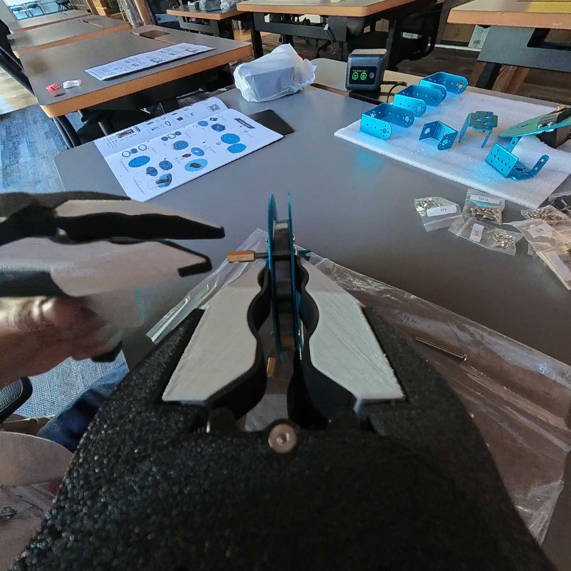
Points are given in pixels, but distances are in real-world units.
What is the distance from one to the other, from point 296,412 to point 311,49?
4.759 metres

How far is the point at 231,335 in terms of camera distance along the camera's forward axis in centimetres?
8.2

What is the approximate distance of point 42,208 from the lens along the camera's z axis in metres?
0.142

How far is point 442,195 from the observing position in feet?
1.009

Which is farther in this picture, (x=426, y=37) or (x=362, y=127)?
(x=426, y=37)

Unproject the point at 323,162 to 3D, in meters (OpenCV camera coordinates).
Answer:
(0.060, -0.197, 0.384)

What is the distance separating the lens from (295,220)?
0.311 m

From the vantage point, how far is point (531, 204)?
27.8cm

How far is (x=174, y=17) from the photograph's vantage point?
285.9cm

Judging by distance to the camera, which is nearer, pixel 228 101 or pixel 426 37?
pixel 228 101

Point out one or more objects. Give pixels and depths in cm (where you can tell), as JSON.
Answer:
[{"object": "clear plastic bag", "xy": [432, 327]}, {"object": "open instruction booklet", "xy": [185, 145], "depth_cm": 46.1}, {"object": "brass standoff", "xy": [239, 256], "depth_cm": 13.3}, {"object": "grey table", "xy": [340, 191], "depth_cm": 33.7}, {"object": "white foam sheet", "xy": [457, 160], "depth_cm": 34.3}, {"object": "loose screw", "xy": [442, 350], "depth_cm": 19.6}]

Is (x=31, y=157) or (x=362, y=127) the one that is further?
(x=31, y=157)

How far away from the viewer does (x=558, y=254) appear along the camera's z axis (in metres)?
0.230

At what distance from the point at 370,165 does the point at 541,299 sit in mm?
267

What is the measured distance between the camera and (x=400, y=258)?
0.257m

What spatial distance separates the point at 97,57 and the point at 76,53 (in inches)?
9.62

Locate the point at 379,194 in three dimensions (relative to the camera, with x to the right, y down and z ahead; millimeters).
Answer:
(127, -123, 323)

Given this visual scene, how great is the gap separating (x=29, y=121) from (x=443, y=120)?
4.748m
